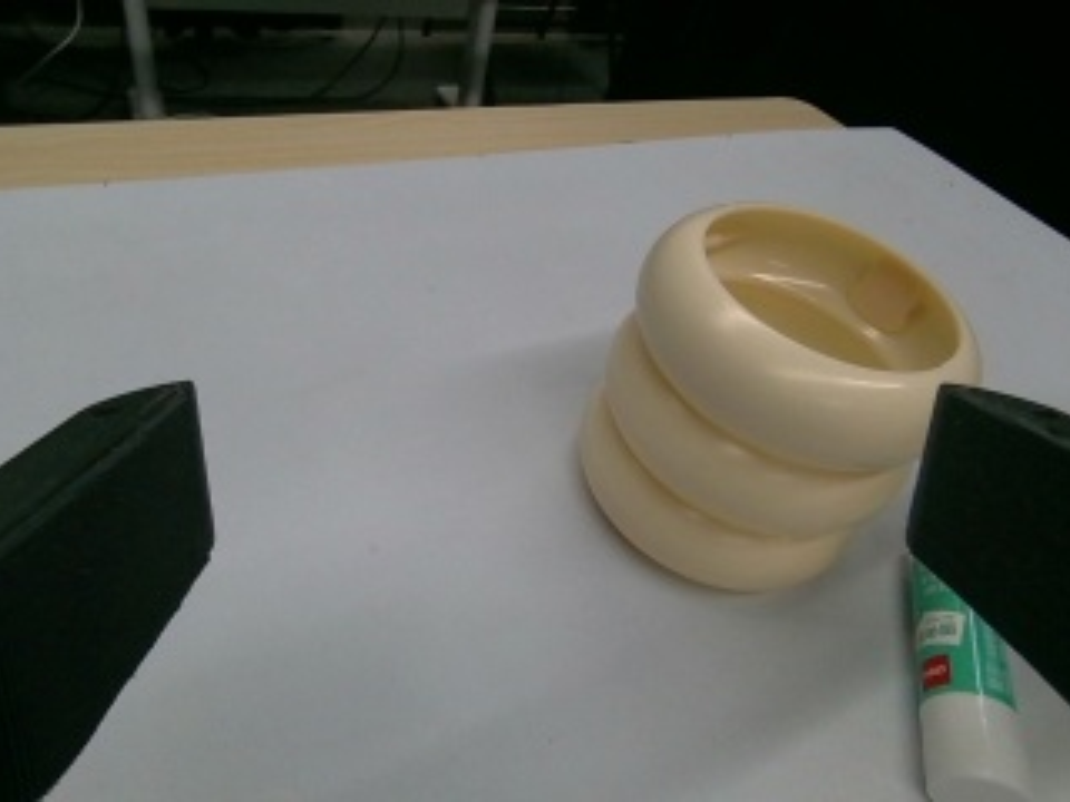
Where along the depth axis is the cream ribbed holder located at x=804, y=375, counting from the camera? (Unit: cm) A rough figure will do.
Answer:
19 cm.
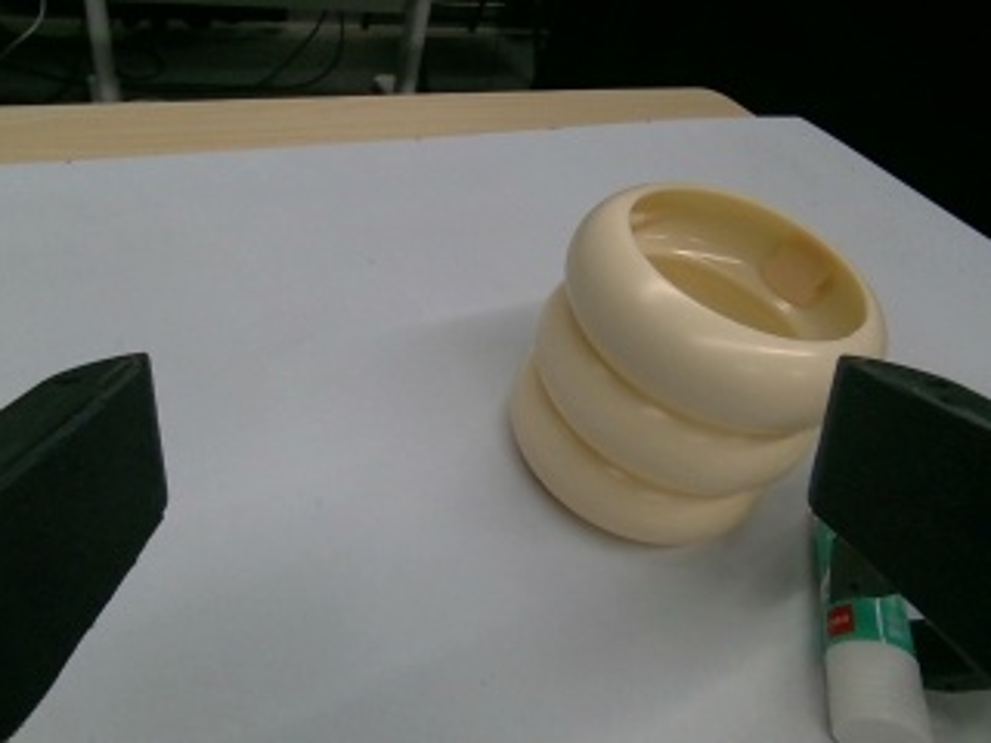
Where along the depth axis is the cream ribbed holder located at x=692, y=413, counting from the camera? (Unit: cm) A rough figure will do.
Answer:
19 cm.
